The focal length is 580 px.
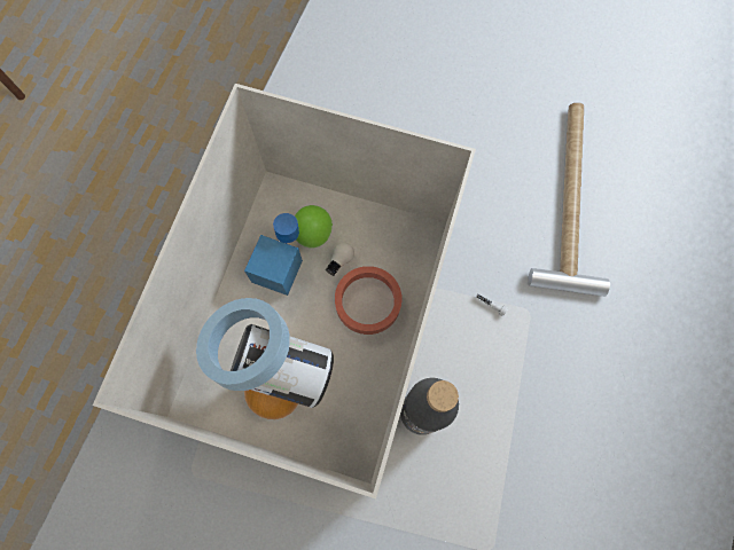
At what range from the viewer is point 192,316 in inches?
30.61

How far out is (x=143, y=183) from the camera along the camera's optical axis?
1871 millimetres

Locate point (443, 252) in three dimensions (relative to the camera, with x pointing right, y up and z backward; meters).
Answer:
(0.084, 0.025, -0.639)

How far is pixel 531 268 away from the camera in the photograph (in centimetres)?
84.8

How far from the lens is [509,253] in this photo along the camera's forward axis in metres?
0.87

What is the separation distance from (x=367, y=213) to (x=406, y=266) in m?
0.10

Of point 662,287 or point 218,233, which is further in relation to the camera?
point 662,287

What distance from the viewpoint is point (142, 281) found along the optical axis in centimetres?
177.3

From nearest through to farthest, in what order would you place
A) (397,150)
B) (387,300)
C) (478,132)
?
(397,150), (387,300), (478,132)

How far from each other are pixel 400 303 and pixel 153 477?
40.8 centimetres

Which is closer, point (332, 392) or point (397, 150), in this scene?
point (397, 150)

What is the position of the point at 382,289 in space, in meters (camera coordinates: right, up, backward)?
(0.023, -0.021, -0.851)

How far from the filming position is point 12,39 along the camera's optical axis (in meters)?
2.04

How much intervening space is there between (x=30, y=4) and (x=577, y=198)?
2.13 metres

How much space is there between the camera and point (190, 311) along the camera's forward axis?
76.7 cm

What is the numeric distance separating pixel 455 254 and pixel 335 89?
34.3 centimetres

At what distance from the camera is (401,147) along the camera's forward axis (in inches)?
28.19
